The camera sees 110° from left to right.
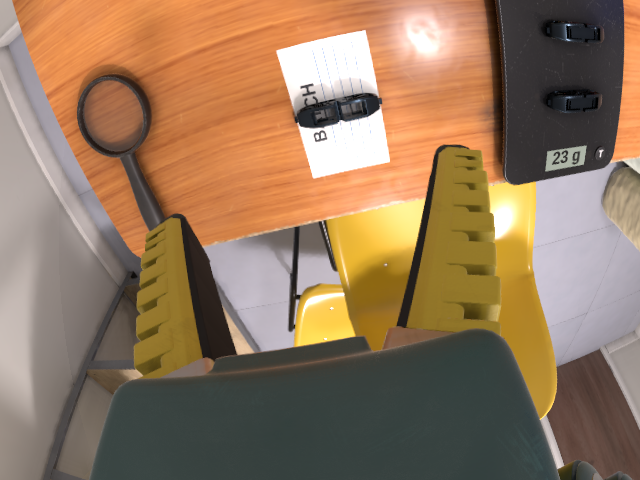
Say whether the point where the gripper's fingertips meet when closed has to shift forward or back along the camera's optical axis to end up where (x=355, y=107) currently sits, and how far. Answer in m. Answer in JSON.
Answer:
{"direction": "forward", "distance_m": 0.139}

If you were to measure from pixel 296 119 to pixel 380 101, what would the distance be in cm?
7.5

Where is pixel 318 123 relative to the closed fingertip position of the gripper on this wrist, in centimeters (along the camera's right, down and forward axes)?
(0.3, -8.6, 13.4)

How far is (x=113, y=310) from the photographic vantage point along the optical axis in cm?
119.1

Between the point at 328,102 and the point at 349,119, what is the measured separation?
0.077ft

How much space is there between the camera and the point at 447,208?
9.0cm

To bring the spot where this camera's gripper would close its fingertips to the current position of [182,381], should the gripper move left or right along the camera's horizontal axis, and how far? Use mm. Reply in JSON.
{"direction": "left", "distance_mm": 22}

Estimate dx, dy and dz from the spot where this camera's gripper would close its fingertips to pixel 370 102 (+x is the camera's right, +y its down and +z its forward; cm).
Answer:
(4.6, -10.1, 12.1)

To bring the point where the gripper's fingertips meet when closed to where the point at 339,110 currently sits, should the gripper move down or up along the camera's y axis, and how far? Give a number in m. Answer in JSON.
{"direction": "up", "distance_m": 0.097}

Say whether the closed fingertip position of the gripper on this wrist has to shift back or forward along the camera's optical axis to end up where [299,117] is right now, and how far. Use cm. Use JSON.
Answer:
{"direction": "forward", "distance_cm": 13.0}

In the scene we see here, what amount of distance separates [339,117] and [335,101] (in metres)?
0.015

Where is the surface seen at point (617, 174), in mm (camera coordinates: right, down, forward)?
(1365, -301, 1075)

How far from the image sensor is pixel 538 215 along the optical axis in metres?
1.265

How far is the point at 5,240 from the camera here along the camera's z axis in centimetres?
74.7

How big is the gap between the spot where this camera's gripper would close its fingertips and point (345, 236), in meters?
0.477

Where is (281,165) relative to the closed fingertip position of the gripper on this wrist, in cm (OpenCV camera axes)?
(-3.3, -5.7, 17.2)

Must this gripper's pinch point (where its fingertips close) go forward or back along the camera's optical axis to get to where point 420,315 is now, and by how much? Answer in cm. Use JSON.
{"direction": "back", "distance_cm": 7.4}

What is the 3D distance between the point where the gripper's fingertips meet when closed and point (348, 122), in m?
0.176

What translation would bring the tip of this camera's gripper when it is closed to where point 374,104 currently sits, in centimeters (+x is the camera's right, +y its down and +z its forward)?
(5.0, -10.0, 12.3)

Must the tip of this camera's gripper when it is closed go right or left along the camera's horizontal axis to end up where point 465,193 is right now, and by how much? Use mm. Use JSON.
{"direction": "right", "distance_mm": 47}
